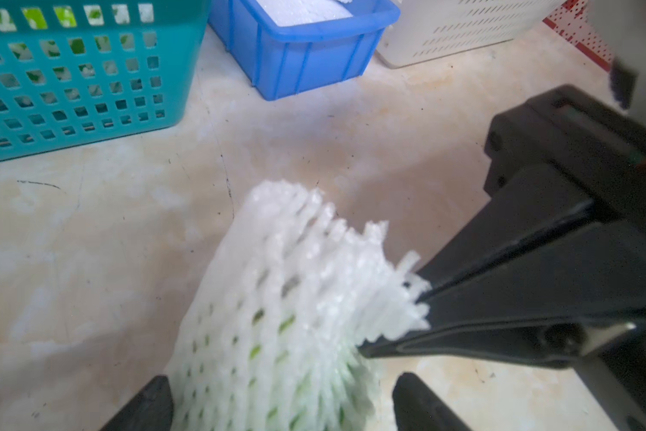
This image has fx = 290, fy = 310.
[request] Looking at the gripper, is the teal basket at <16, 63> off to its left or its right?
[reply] left
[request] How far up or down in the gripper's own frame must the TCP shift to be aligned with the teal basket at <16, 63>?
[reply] up: 3.6 inches
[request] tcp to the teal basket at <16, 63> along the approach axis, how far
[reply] 3.1 inches
